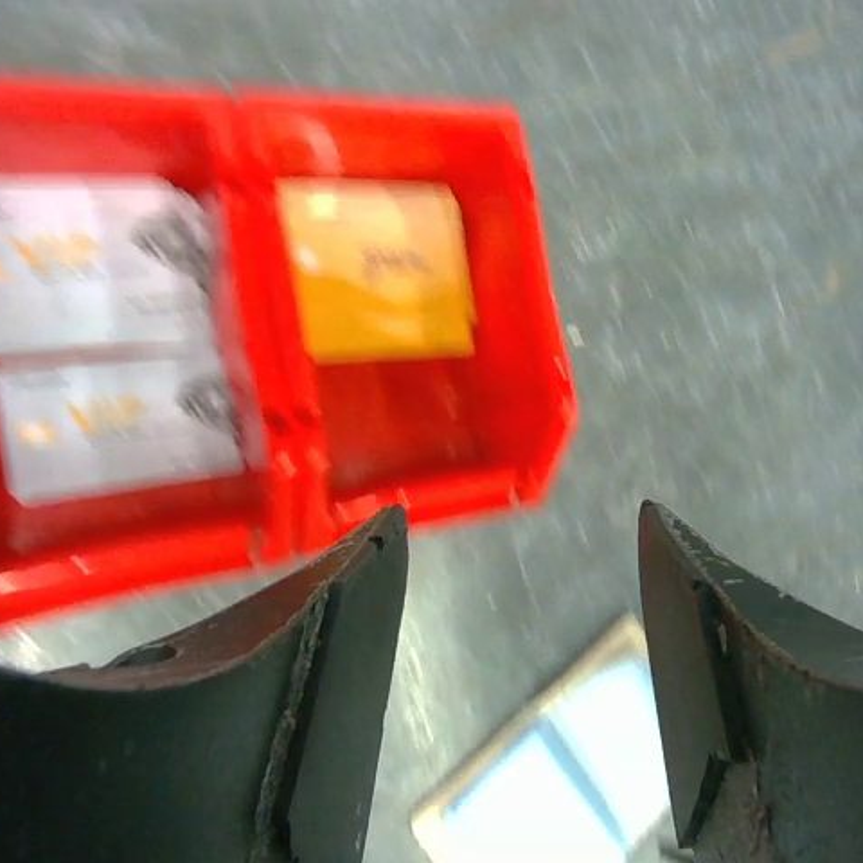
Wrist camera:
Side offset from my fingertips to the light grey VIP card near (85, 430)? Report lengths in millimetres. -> 180 mm left
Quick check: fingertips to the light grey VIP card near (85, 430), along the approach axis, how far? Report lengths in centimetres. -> about 10.6 cm
